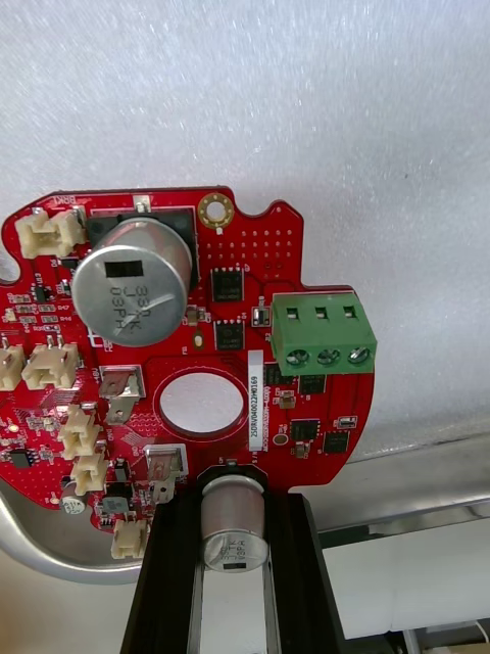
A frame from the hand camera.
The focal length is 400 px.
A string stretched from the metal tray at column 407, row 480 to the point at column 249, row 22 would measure 0.16 metres.
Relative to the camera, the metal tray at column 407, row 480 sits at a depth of 0.15 metres.
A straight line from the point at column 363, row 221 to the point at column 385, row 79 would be 0.04 metres long.
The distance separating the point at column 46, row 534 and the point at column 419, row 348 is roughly 0.14 metres.
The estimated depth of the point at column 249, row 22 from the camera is 0.10 metres.
